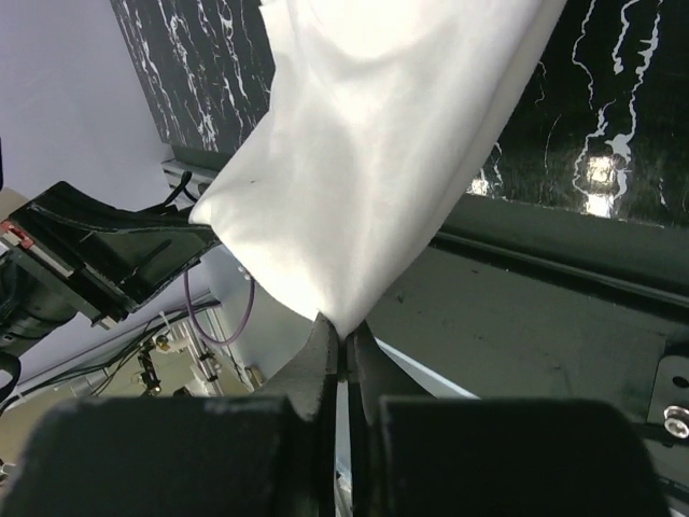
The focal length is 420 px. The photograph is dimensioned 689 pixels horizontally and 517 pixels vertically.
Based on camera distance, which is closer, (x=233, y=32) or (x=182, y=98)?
(x=233, y=32)

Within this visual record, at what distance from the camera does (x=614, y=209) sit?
0.627 ft

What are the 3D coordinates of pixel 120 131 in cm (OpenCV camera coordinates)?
(-40.3, -23.1, 73.6)

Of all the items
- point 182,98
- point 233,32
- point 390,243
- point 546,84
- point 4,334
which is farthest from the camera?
point 182,98

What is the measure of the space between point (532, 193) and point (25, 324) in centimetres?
35.1

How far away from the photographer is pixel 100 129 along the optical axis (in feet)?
2.35

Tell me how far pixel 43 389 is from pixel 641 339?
2.897ft

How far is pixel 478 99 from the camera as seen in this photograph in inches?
5.53

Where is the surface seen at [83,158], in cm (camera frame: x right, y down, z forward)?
(-45.5, -17.9, 71.6)

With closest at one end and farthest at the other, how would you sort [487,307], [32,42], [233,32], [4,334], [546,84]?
[546,84]
[487,307]
[4,334]
[233,32]
[32,42]

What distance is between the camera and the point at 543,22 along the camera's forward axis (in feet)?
0.46

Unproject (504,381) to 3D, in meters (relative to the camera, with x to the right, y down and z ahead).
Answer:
(0.108, 0.083, 0.293)

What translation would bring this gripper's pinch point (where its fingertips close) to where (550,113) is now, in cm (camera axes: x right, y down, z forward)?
(9.6, -8.9, 4.6)

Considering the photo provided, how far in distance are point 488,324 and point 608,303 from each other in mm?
85

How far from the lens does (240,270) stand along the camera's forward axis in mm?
680

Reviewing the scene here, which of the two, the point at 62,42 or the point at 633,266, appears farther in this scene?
the point at 62,42

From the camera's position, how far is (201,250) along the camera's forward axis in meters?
0.33

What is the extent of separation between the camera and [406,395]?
3.04 inches

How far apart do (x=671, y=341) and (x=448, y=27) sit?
17.3cm

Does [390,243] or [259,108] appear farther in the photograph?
[259,108]

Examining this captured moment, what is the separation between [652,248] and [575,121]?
0.07m

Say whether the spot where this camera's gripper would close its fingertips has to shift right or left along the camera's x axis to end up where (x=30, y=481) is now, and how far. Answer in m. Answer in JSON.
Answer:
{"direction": "left", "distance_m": 0.021}

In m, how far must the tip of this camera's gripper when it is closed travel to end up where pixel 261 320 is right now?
0.59

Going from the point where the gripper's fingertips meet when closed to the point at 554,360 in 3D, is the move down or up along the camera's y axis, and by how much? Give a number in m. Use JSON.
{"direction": "down", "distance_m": 0.039}

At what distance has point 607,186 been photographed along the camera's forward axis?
189 millimetres

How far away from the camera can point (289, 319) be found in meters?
0.60

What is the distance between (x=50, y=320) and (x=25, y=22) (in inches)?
22.49
